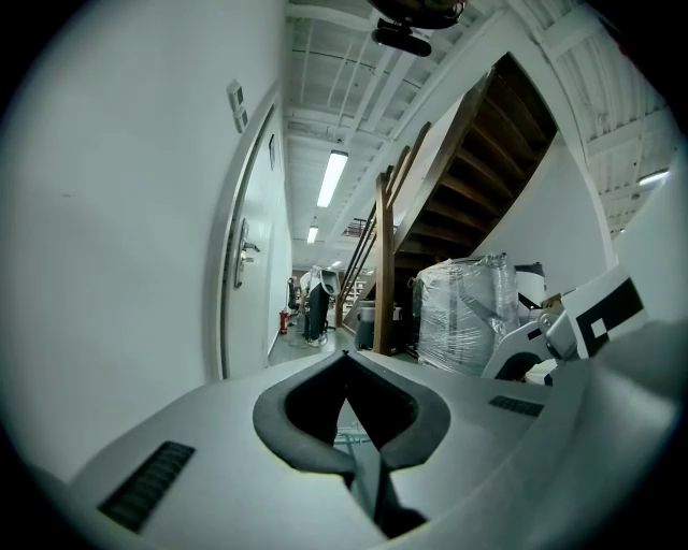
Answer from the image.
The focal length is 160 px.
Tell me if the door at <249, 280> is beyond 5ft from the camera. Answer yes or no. No
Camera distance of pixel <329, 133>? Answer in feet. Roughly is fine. 6ft
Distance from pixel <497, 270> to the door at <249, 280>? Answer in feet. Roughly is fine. 7ft
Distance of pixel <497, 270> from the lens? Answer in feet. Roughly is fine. 3ft
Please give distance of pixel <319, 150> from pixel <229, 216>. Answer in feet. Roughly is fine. 7ft
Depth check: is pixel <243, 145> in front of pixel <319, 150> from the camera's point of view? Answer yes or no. Yes
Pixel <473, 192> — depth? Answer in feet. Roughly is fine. 6ft
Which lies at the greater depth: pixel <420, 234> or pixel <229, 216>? Pixel <420, 234>
